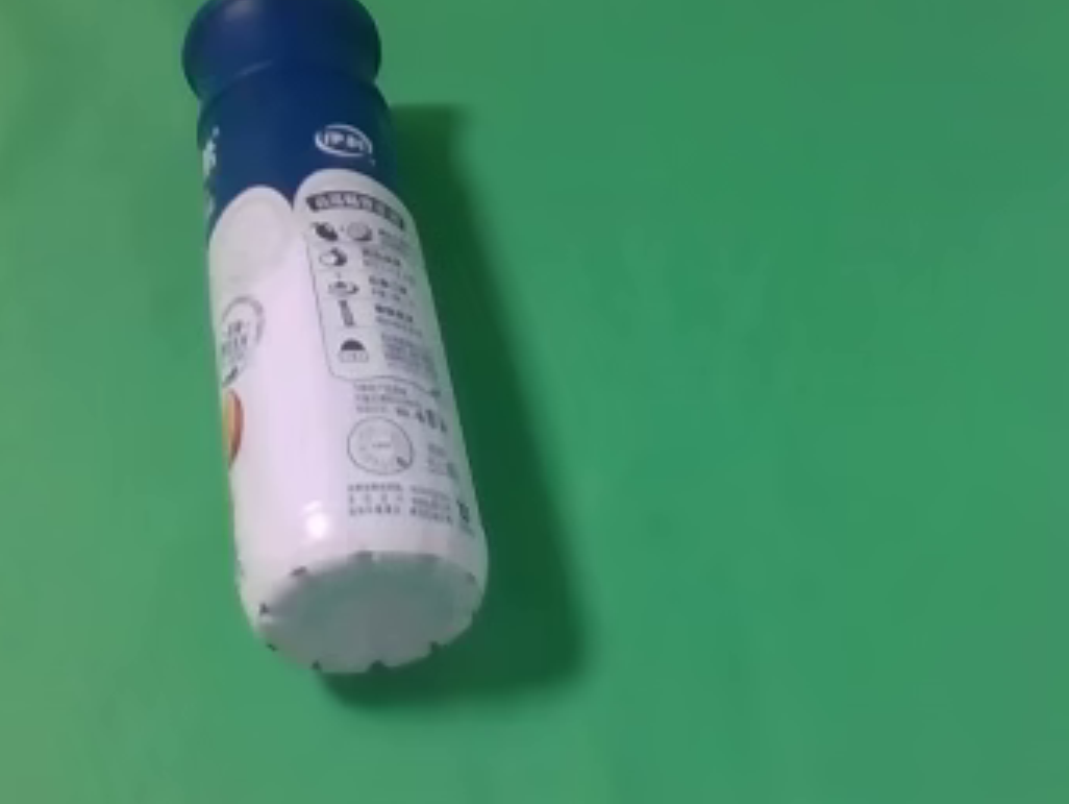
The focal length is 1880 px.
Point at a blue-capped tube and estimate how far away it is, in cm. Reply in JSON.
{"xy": [329, 395], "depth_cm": 38.4}
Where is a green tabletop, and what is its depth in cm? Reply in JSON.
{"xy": [1054, 251], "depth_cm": 48.3}
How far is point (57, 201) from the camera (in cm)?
48.8
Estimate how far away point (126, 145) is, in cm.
49.9
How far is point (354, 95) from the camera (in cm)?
44.3
